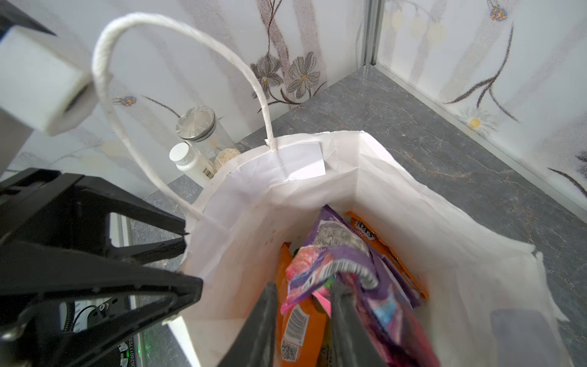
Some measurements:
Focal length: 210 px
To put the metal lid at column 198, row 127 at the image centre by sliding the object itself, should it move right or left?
right
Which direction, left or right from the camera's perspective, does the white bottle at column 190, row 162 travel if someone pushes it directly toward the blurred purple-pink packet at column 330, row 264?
right
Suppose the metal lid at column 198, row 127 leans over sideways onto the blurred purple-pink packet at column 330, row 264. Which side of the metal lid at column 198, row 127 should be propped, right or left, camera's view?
right
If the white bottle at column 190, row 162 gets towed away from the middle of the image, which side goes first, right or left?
left
